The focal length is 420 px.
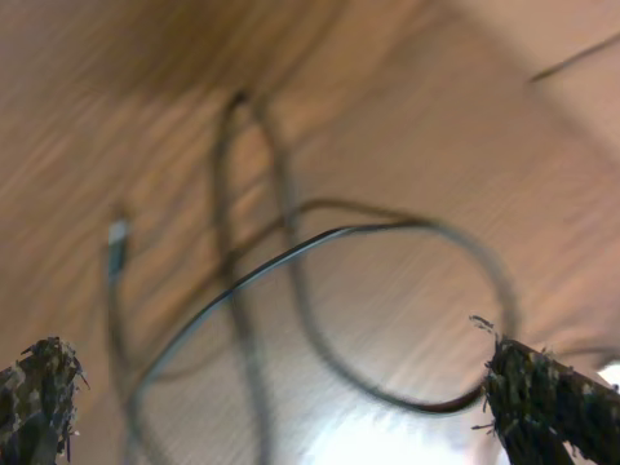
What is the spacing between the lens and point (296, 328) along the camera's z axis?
24.6cm

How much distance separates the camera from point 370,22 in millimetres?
246

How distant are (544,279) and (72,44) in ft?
1.01

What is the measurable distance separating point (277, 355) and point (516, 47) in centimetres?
22.5

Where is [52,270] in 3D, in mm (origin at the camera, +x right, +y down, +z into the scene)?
(-150, 22, 229)

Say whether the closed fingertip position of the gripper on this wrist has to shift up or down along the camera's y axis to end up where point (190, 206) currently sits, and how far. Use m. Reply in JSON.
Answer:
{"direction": "up", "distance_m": 0.050}

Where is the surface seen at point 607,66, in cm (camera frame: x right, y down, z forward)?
(14.6, -8.2, 22.0)

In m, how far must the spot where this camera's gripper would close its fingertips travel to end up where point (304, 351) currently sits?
0.16

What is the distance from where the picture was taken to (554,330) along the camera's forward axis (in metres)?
0.26

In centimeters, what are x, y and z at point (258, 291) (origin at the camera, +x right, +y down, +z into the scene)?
(-3.0, 3.4, 24.3)

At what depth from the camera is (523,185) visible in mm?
258

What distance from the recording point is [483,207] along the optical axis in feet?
0.84

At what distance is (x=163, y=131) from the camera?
235 mm

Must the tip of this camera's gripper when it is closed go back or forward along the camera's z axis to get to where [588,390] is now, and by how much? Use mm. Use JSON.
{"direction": "back", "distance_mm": 18}

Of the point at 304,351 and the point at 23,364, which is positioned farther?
the point at 304,351

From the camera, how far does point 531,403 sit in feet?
0.28

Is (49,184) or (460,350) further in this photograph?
(460,350)

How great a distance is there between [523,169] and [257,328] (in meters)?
0.18

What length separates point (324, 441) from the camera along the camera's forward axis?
9.81 inches

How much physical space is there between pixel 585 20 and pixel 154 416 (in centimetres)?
30.5

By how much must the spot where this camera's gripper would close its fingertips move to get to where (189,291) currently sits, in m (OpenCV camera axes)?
(-0.061, 0.000, 0.144)

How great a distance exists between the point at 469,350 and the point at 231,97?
0.20m

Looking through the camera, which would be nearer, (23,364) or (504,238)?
(23,364)

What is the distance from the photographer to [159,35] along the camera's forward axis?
233 millimetres

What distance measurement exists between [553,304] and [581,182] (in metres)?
0.07
